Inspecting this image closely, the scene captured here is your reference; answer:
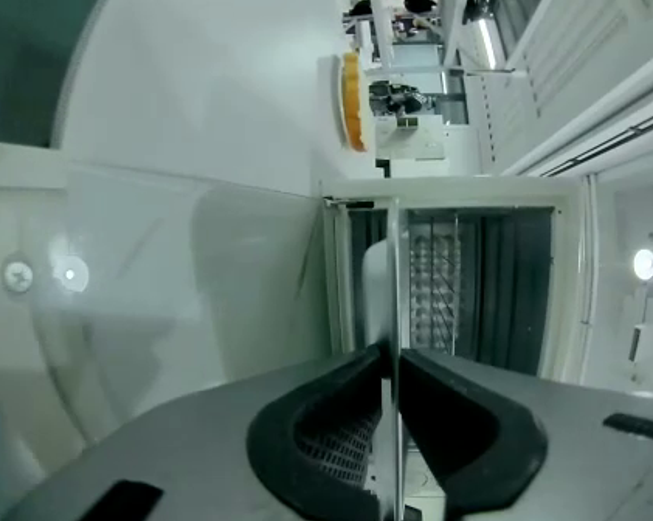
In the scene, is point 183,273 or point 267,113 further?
point 267,113

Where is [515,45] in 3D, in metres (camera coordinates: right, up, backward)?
(1.023, 1.267, -0.739)

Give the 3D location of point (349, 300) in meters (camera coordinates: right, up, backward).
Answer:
(0.022, -0.039, -0.228)

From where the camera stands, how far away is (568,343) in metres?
0.156

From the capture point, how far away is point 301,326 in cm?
19.6

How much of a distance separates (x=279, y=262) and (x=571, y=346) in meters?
0.297

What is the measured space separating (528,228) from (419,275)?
0.792 ft

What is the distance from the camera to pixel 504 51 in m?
0.887

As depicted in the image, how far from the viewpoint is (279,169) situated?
0.533 feet

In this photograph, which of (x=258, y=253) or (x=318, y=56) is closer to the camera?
(x=258, y=253)

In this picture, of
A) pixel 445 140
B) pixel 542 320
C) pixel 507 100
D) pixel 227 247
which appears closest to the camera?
pixel 227 247

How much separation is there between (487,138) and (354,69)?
4.875 m

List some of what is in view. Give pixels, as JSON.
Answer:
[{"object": "lowered glass door", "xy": [179, 295]}]

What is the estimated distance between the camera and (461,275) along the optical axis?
0.399 meters

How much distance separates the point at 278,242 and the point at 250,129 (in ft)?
0.245

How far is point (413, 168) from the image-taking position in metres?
3.897

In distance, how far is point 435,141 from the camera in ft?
11.562

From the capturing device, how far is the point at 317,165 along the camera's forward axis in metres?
0.227
